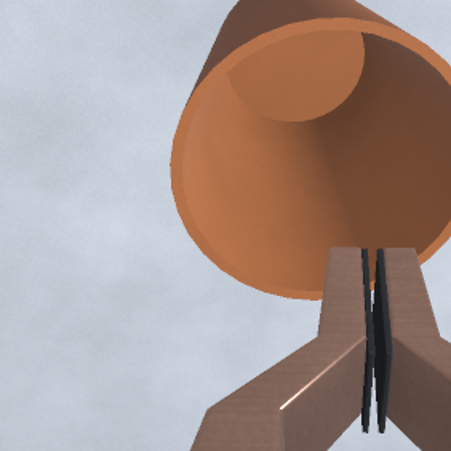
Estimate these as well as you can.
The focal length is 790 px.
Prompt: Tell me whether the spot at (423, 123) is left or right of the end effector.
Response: Right

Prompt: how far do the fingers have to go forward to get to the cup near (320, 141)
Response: About 5.0 inches

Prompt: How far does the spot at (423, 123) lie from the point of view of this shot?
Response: About 9.3 inches

